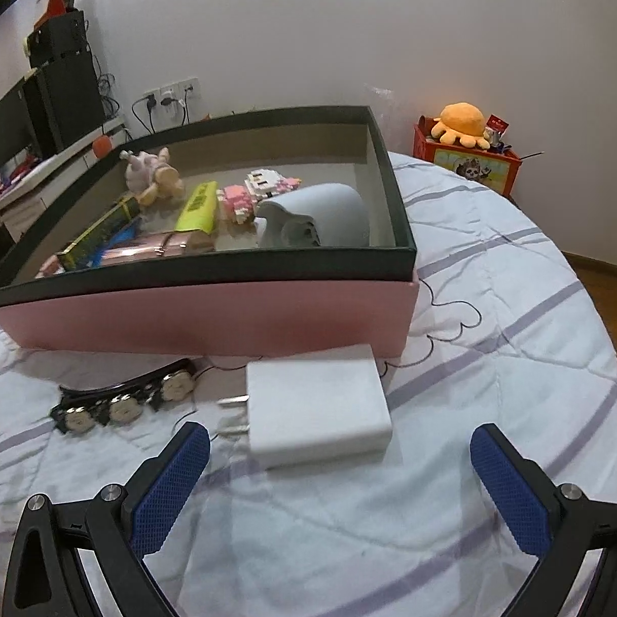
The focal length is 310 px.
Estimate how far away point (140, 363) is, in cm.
14.1
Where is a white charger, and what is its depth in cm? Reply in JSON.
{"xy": [317, 405], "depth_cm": 10.7}
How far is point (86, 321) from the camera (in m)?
0.121
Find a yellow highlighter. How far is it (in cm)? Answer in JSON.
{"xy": [198, 211], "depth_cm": 18.9}
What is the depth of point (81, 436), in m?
0.115
